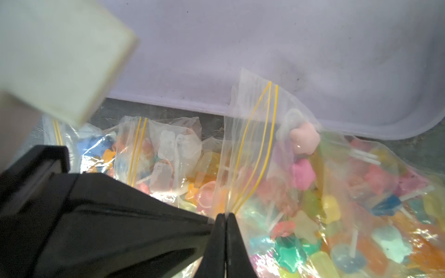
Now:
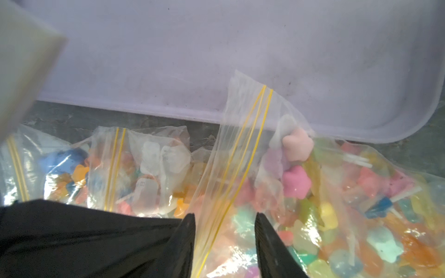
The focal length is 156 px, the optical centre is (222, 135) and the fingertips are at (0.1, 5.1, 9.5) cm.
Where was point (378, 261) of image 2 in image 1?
[383, 259]
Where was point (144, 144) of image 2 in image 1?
[162, 132]
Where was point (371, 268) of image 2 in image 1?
[375, 266]
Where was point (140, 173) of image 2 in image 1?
[158, 158]
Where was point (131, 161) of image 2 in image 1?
[150, 147]
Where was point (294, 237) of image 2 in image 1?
[296, 227]
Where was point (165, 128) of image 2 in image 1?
[180, 119]
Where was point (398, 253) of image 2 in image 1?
[406, 253]
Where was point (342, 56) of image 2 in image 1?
[352, 53]
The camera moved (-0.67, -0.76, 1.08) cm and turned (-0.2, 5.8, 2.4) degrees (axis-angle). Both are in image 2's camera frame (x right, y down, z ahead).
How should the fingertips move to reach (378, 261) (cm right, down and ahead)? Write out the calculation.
Match in image 1: (383, 259)
Lens distortion: small
With the camera's turn undone = (383, 259) rotated by (0.2, -5.8, -2.4) degrees = (357, 241)
Shift in x = 357 - 378 = -21 px
Pixels from centre = 357 - 222 = 135 px
Depth = (focal length * move right - pixels from centre * move ahead) / shift = (156 * (-0.67) - 135 * 1.08) / (-21) = (-104.52 - 145.8) / (-21) = -250.32 / (-21) = 11.9 cm
Right of the camera: about 11.9 cm
Down from the camera: about 9.0 cm
Offset = (right, down, depth) - fingertips = (11.9, 9.0, 11.9) - (0.1, 5.1, 9.5) = (11.8, 3.9, 2.4) cm
Between the fingers? no
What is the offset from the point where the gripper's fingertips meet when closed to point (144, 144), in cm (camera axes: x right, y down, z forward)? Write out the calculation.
Match in image 1: (162, 132)
Lens distortion: small, but non-square pixels can throw off triangulation
Depth: about 13.4 cm
Right of the camera = (x - centre x) * depth / focal length = (144 - 222) * 13.4 / 156 = -6.7 cm
Down from the camera = (y - centre y) * depth / focal length = (144 - 135) * 13.4 / 156 = 0.8 cm
Offset = (right, down, depth) - fingertips = (-6.7, 0.8, 13.4) - (0.1, 5.1, 9.5) = (-6.8, -4.3, 3.9) cm
Between the fingers? no
